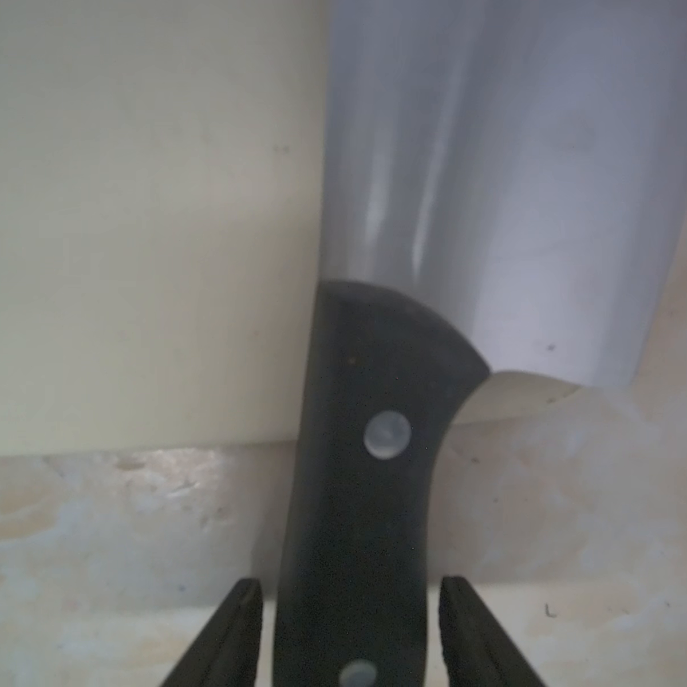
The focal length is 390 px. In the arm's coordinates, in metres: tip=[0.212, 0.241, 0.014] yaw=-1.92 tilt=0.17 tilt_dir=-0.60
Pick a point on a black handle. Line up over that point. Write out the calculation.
Black handle: at (362, 530)
Where the gripper would land: (353, 572)
Offset right in the image ≈ 0.001 m
Offset up in the image ≈ 0.028 m
Image right, in the arm's axes = (cos(yaw), sin(yaw)) = (cos(-1.92), sin(-1.92)) = (-0.342, -0.940)
Image up, in the arm's axes = (-sin(yaw), cos(yaw)) = (0.940, -0.342)
Move = offset right · image right + offset up · image up = 0.001 · (-0.342, -0.940) + 0.028 · (0.940, -0.342) = (0.026, -0.011) m
New position = tip + move = (0.212, 0.241) + (0.026, -0.011) = (0.238, 0.230) m
Length of the move = √(0.026² + (-0.011)²) = 0.028 m
Lined up already (within 0.02 m)? 0.028 ≥ 0.02, so no
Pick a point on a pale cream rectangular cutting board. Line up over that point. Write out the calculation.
Pale cream rectangular cutting board: at (64, 163)
Where the gripper would land: (353, 572)
Offset right in the image ≈ -0.047 m
Offset up in the image ≈ 0.085 m
Image right, in the arm's axes = (cos(yaw), sin(yaw)) = (cos(-1.92), sin(-1.92)) = (-0.342, -0.940)
Image up, in the arm's axes = (-sin(yaw), cos(yaw)) = (0.940, -0.342)
Move = offset right · image right + offset up · image up = -0.047 · (-0.342, -0.940) + 0.085 · (0.940, -0.342) = (0.096, 0.015) m
New position = tip + move = (0.212, 0.241) + (0.096, 0.015) = (0.308, 0.256) m
Length of the move = √(0.096² + 0.015²) = 0.097 m
Lined up already (within 0.02 m)? 0.097 ≥ 0.02, so no
